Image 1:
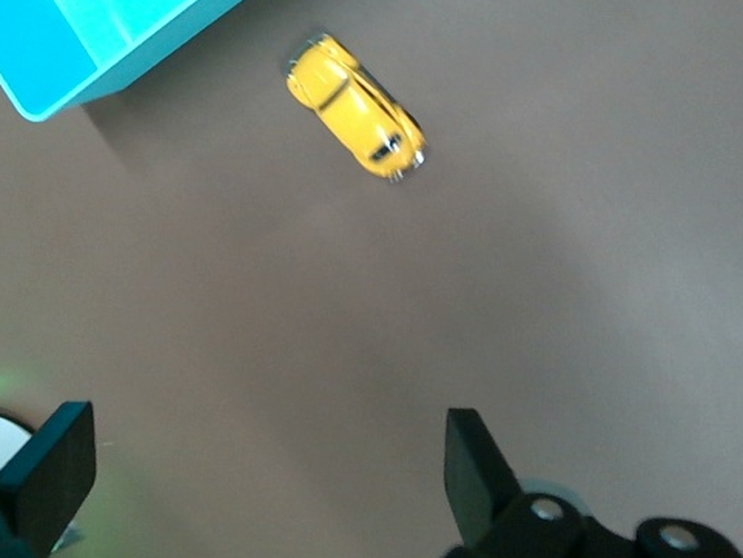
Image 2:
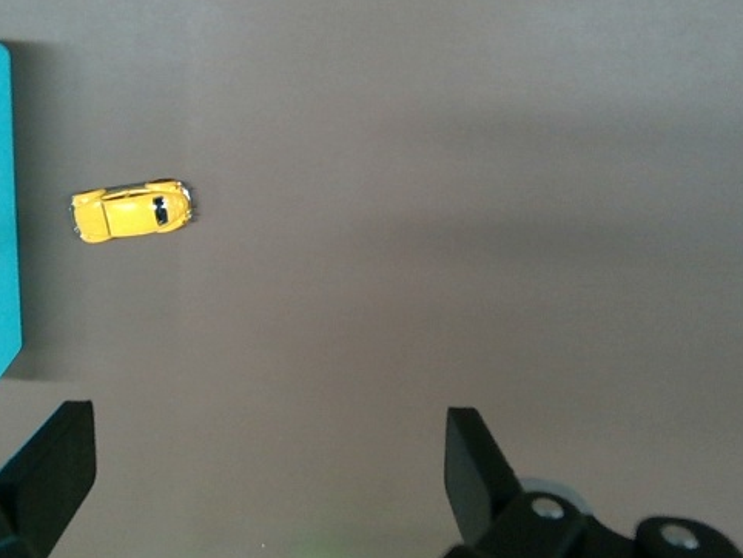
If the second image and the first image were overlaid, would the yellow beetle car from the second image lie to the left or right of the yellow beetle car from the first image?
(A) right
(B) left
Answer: B
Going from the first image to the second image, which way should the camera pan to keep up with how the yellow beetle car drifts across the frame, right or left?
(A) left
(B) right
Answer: A
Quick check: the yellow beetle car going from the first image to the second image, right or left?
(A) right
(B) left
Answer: B
